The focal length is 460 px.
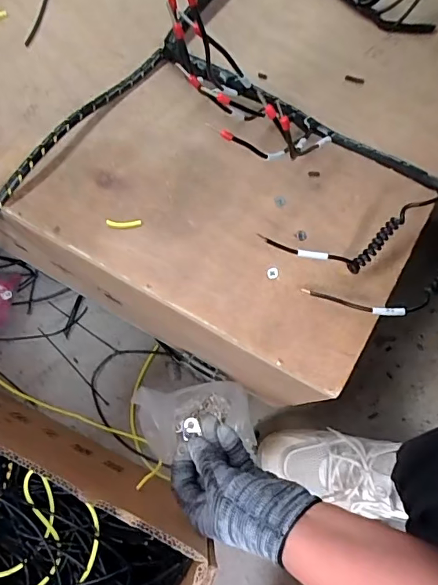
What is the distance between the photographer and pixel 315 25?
0.40 m

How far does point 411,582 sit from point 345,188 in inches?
10.73

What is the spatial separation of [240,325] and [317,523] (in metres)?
0.15

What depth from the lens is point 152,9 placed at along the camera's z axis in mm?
398

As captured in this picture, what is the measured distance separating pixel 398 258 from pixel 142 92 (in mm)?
243

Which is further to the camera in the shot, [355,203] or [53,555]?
[53,555]

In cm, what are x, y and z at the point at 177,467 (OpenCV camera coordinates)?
(-3.9, 16.4, 42.3)

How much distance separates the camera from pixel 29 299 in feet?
2.07

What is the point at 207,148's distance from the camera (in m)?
0.37

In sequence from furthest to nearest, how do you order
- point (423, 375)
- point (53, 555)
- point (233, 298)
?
point (423, 375) > point (53, 555) > point (233, 298)

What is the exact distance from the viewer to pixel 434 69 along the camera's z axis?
15.40 inches

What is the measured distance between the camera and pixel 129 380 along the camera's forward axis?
60.8 centimetres

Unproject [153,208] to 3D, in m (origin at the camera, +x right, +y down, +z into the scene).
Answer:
(-0.051, -0.065, 0.349)

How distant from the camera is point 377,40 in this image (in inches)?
15.60

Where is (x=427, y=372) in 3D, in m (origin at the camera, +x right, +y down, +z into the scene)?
(0.277, 0.107, 0.624)

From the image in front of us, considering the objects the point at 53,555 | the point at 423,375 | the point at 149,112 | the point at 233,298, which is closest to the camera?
the point at 233,298

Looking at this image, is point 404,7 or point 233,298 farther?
point 404,7

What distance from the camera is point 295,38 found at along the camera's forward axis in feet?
1.30

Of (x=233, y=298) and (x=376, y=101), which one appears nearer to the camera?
(x=233, y=298)

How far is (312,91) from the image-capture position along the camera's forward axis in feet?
1.25

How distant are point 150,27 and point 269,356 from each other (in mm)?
294

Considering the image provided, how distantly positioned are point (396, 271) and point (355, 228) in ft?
0.14

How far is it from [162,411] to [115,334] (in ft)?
0.66
